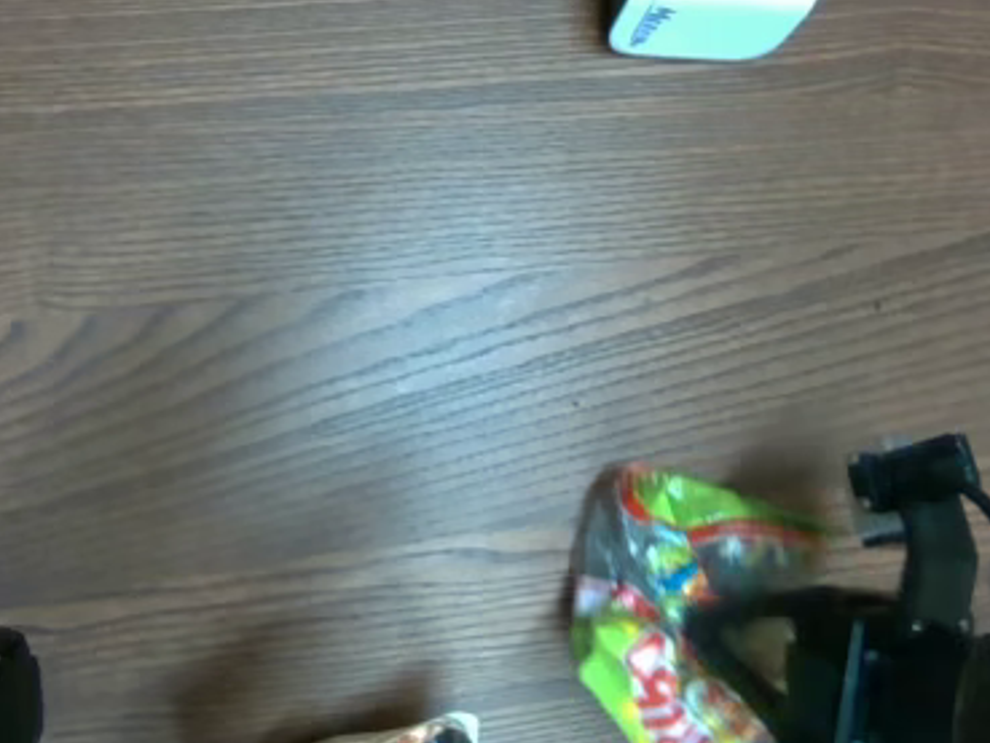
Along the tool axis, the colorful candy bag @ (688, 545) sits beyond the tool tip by 0.260 m.
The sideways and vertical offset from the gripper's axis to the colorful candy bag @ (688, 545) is 0.094 m right and 0.180 m down.
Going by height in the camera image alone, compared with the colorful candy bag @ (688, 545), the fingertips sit lower.
